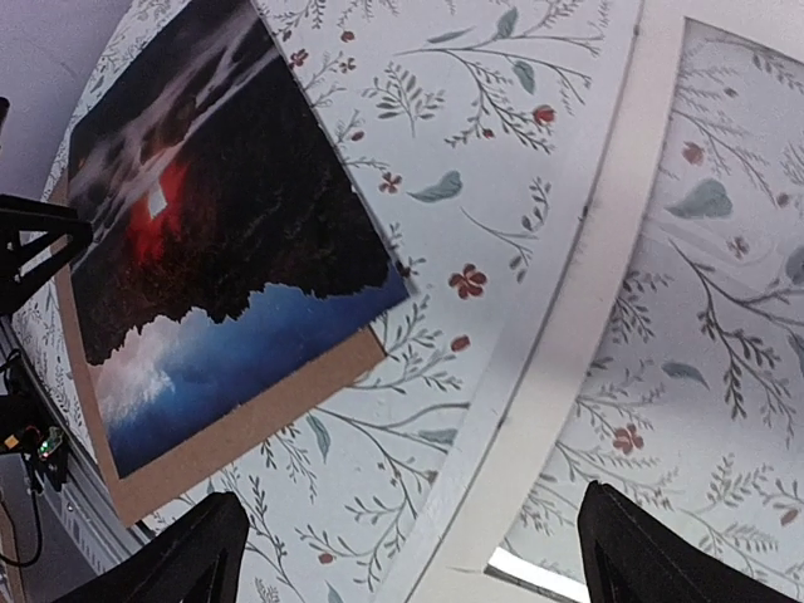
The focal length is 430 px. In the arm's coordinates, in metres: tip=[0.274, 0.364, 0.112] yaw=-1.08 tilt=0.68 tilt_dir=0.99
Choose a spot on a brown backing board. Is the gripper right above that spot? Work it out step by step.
Brown backing board: at (219, 445)
Going straight down, the gripper lands at: (483, 446)
Offset right in the picture: about -0.169 m
Offset up in the picture: about -0.015 m
Picture right, in the arm's axes = (cos(yaw), sin(yaw)) = (cos(-1.08), sin(-1.08)) = (0.471, -0.882)
Picture up, in the arm's axes = (-sin(yaw), cos(yaw)) = (0.882, 0.471)
Move = offset right * picture right + offset up * picture up = -0.169 * (0.471, -0.882) + (-0.015) * (0.882, 0.471) = (-0.093, 0.142) m
Target = tip + move = (0.274, 0.364) + (-0.093, 0.142) = (0.181, 0.506) m
Length of the move = sqrt((-0.093)^2 + 0.142^2) = 0.170 m
Lined up (within 0.02 m)? 0.170 >= 0.02, so no
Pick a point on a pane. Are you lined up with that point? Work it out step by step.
Pane: at (685, 420)
Going straight down, the gripper lands at: (483, 446)
Offset right in the picture: about 0.091 m
Offset up in the picture: about 0.005 m
Picture right, in the arm's axes = (cos(yaw), sin(yaw)) = (cos(-1.08), sin(-1.08)) = (0.471, -0.882)
Picture up, in the arm's axes = (-sin(yaw), cos(yaw)) = (0.882, 0.471)
Move = offset right * picture right + offset up * picture up = 0.091 * (0.471, -0.882) + 0.005 * (0.882, 0.471) = (0.047, -0.078) m
Target = tip + move = (0.274, 0.364) + (0.047, -0.078) = (0.321, 0.286) m
Length of the move = sqrt(0.047^2 + (-0.078)^2) = 0.091 m
Lined up (within 0.02 m)? 0.091 >= 0.02, so no
